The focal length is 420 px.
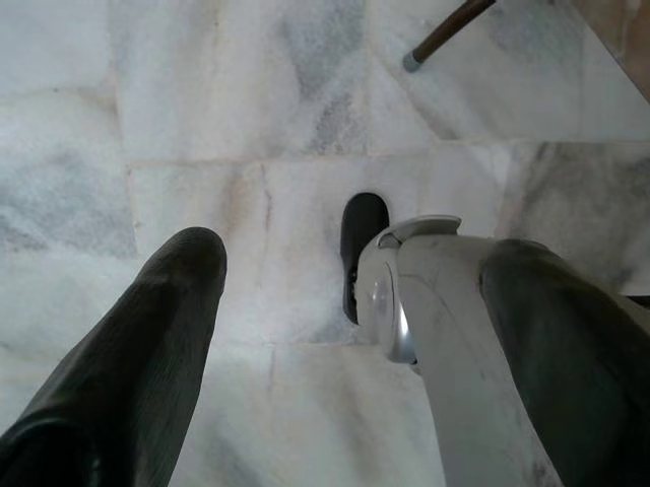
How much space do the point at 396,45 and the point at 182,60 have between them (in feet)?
1.011

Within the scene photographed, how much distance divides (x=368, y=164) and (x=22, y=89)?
51.2 cm

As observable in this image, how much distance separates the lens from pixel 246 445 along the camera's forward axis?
26.32 inches

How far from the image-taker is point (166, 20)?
58.4cm

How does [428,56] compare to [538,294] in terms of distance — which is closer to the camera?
[538,294]

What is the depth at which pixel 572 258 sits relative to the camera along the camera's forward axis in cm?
64.0

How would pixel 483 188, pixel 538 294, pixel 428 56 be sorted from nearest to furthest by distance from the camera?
pixel 538 294 → pixel 428 56 → pixel 483 188

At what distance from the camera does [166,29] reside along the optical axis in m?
0.585

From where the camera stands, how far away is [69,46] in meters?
0.587

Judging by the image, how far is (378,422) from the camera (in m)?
0.666

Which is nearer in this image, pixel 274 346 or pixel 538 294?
pixel 538 294

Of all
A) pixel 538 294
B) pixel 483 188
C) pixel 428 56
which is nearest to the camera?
pixel 538 294

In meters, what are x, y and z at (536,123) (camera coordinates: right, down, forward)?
(0.309, -0.176, 0.612)

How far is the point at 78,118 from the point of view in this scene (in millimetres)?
602

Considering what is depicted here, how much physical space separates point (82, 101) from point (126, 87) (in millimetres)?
68

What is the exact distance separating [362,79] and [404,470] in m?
0.622

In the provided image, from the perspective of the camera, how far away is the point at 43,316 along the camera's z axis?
643 millimetres

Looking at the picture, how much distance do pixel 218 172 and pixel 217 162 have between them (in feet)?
0.049

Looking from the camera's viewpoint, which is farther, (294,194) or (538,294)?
(294,194)

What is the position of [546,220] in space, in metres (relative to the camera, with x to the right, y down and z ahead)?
(0.334, -0.032, 0.631)

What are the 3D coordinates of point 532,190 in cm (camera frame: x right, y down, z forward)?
(30.8, -7.8, 62.5)

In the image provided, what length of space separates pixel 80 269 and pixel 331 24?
523 millimetres

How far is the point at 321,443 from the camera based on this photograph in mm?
670
